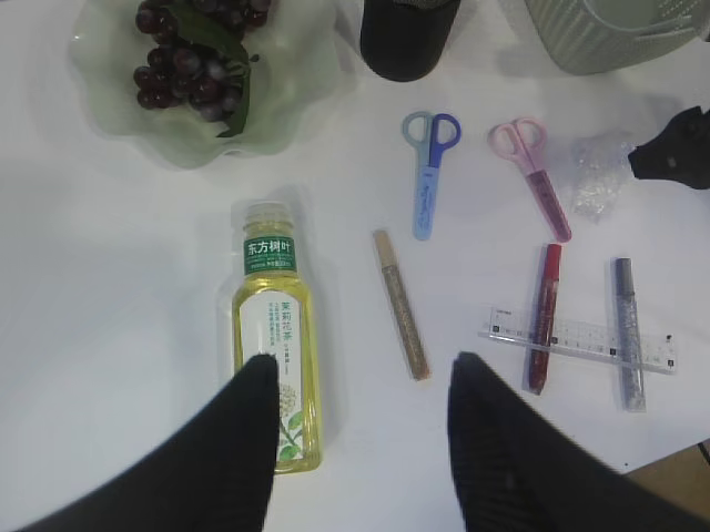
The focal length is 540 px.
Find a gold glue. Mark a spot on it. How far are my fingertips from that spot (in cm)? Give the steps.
Where the fingertips would meet: pixel (365, 391), depth ≈ 12.0 cm
Gold glue: pixel (399, 305), depth ≈ 45.5 cm
Forward = object depth − fingertip depth = 45.5 − 12.0 = 33.5 cm
Right of the fingertips ≈ 3.5 cm
Down from the fingertips ≈ 1.7 cm
Distance = √(forward² + right² + down²) = √(33.5² + 3.5² + 1.7²) = 33.7 cm
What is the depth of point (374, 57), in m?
0.501
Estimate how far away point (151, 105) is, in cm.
46.8
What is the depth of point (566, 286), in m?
0.480
